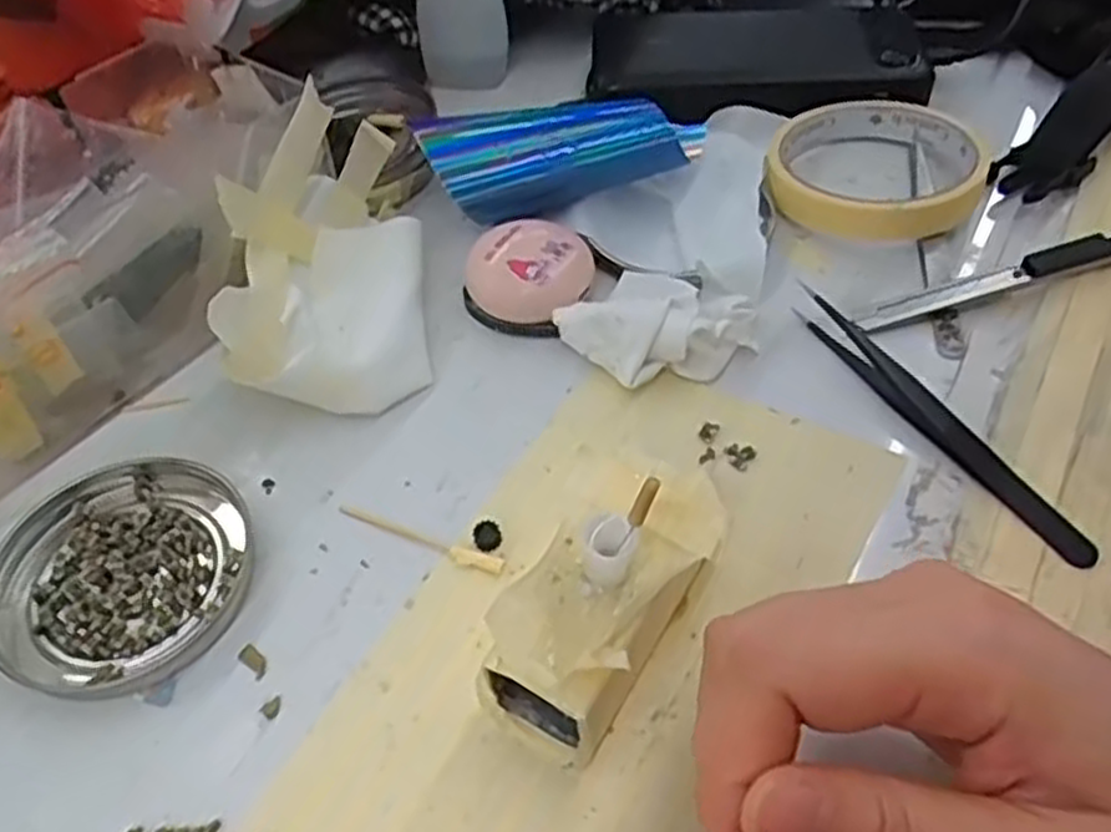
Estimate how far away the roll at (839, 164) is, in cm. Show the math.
Edge pixels: (765, 170), (989, 170)
Real span ~ 9.5 cm
Apparent span = 989 - 765 = 224 px
Focal length ~ 900 px
Depth = focal length * real span / apparent span = 900 * 9.5 / 224 = 38.2 cm
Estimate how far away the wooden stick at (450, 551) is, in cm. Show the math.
Edge pixels: (340, 511), (504, 566)
Real span ~ 5.5 cm
Apparent span = sqrt((504 - 340)**2 + (566 - 511)**2) = 173 px
Depth = focal length * real span / apparent span = 900 * 5.5 / 173 = 28.6 cm
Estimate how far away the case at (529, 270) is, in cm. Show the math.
Edge pixels: (464, 275), (594, 275)
Real span ~ 5.0 cm
Apparent span = 594 - 464 = 130 px
Depth = focal length * real span / apparent span = 900 * 5.0 / 130 = 34.6 cm
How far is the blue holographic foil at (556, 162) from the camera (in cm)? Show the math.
Edge pixels: (427, 162), (705, 130)
Real span ~ 11.2 cm
Apparent span = sqrt((705 - 427)**2 + (162 - 130)**2) = 280 px
Depth = focal length * real span / apparent span = 900 * 11.2 / 280 = 36.0 cm
